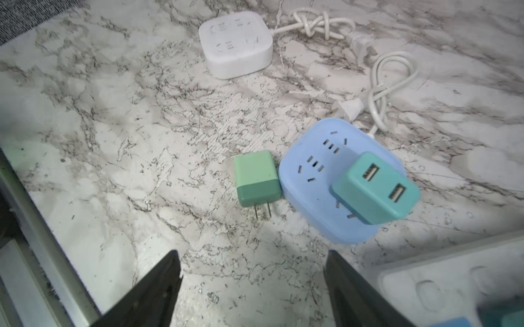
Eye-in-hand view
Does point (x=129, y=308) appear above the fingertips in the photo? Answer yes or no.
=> No.
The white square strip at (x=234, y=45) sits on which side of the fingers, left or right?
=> Left.
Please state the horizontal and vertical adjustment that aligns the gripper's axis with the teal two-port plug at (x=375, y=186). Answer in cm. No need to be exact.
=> 8 cm to the right; 2 cm up.
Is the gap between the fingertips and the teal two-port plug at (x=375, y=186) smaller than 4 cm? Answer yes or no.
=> No.
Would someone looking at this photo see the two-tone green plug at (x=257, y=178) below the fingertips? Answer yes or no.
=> No.
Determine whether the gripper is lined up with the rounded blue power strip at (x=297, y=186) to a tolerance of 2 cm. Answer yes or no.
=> No.
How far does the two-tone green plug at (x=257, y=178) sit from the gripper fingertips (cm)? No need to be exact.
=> 9 cm.
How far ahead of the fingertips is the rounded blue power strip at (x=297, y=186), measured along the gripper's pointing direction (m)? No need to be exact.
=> 0.08 m.
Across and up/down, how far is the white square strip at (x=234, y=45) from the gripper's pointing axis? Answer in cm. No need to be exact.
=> 3 cm to the left; 11 cm up.
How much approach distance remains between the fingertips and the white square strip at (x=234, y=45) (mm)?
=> 236 mm.
